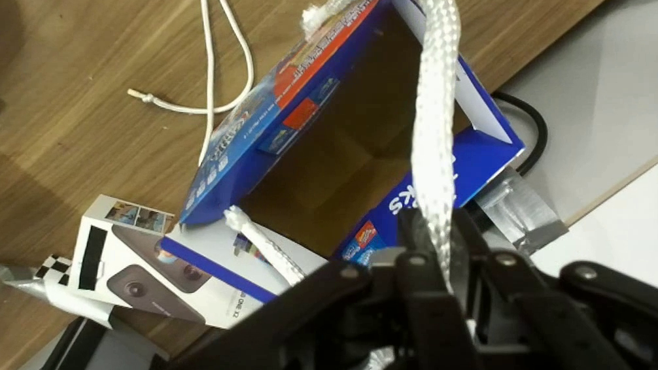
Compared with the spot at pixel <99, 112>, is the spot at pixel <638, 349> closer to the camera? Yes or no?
yes
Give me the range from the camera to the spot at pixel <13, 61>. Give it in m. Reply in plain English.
Around 0.527 meters.
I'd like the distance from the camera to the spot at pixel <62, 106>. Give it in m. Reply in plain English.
About 0.551 meters.
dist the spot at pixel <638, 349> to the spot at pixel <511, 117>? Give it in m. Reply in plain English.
Roughly 0.490 meters.
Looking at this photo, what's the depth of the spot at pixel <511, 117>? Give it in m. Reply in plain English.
Its depth is about 0.560 meters.
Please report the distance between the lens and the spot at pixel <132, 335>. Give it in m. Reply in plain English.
Around 0.664 meters.
